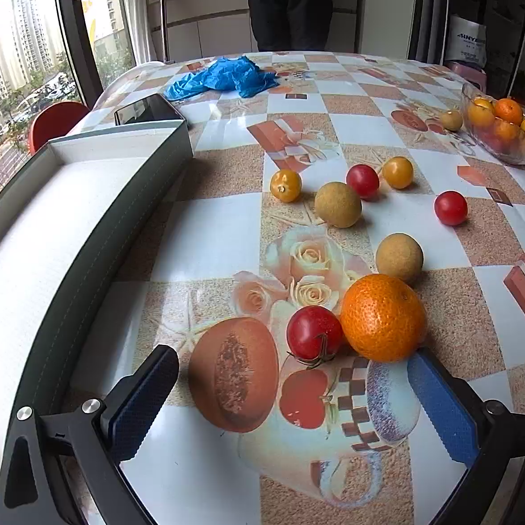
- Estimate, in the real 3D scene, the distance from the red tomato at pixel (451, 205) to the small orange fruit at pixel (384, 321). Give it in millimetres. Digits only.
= 104
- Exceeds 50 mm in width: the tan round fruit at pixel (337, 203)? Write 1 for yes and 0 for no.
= 0
